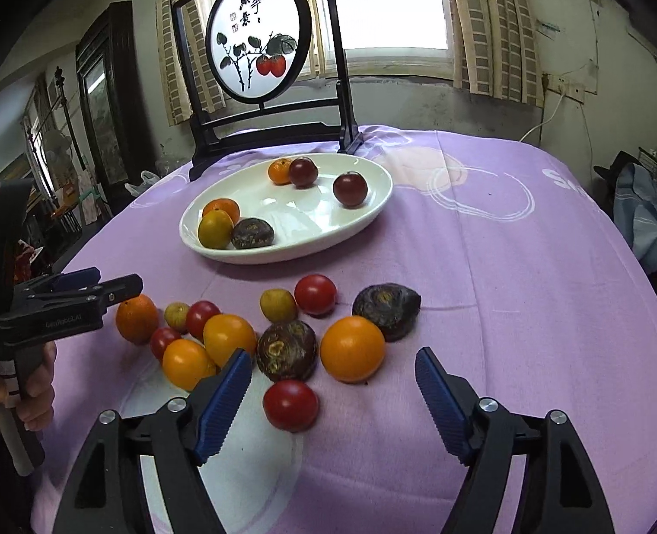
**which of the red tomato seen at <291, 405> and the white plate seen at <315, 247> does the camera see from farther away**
I think the white plate.

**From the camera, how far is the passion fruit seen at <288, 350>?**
Maybe 15.2 centimeters.

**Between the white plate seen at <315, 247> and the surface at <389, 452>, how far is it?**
Straight line: 16.1 centimeters.

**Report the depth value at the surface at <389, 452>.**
It's roughly 11.6 centimeters from the lens.

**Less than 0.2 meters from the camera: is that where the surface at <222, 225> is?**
no

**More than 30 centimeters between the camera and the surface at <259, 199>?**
yes

